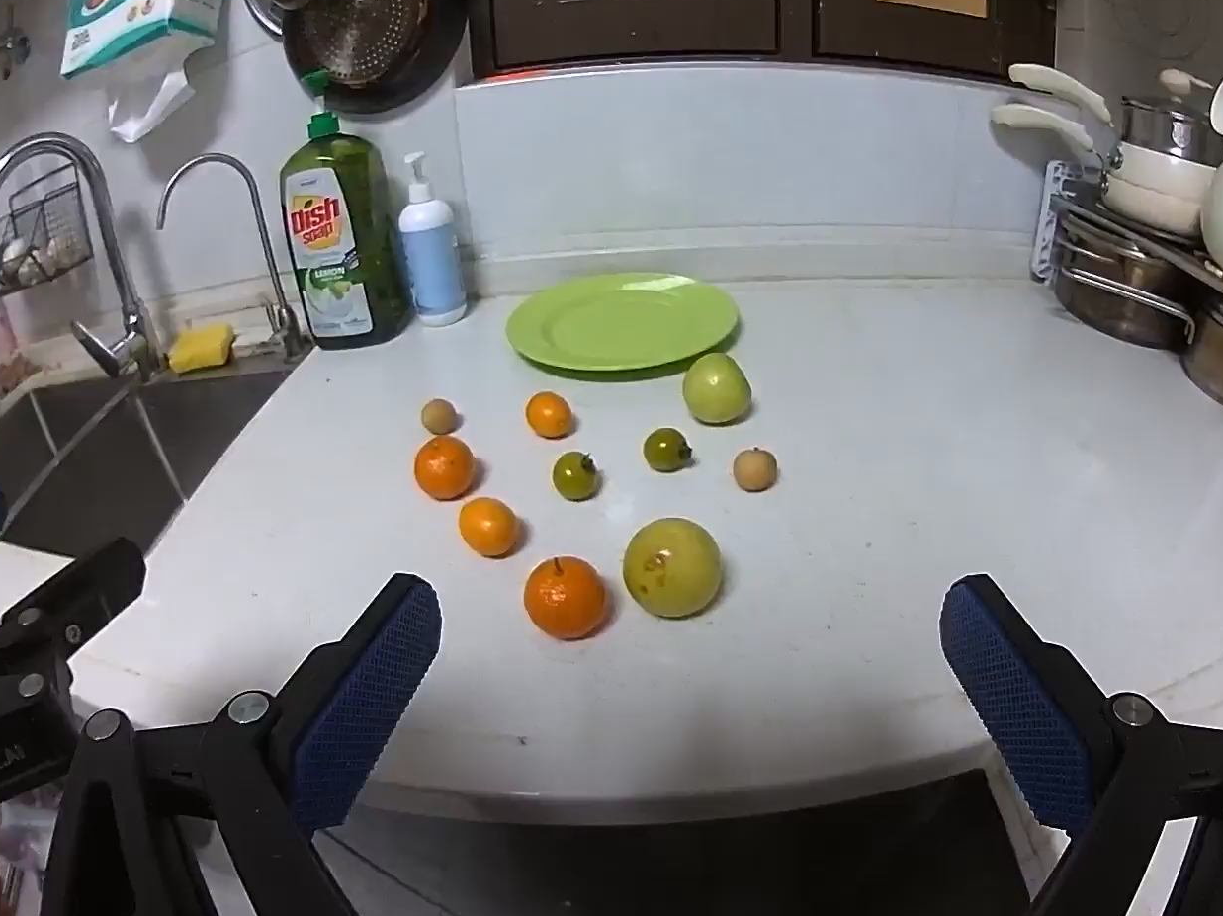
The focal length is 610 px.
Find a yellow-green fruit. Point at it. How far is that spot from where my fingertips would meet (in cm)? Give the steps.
Where the fingertips would meet: pixel (695, 564), depth ~ 12.9 cm
Yellow-green fruit: pixel (673, 561), depth ~ 27.6 cm
Ahead = object depth - fingertip depth = 27.6 - 12.9 = 14.7 cm
Right of the fingertips ~ -0.9 cm
Down from the fingertips ~ 4.0 cm
Total distance = sqrt(ahead**2 + right**2 + down**2) = sqrt(14.7**2 + (-0.9)**2 + 4.0**2) = 15.3 cm
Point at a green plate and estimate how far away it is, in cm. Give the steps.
Location: (602, 320)
Edge pixels: (506, 329), (738, 315)
Apparent span = sqrt((738 - 506)**2 + (329 - 315)**2) = 232 px
Real span ~ 22.0 cm
Depth = focal length * real span / apparent span = 610 * 22.0 / 232 = 57.8 cm
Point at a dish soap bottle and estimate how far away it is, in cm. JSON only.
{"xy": [333, 182], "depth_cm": 49.0}
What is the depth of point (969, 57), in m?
0.643
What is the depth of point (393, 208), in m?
0.582
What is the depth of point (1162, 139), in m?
0.473
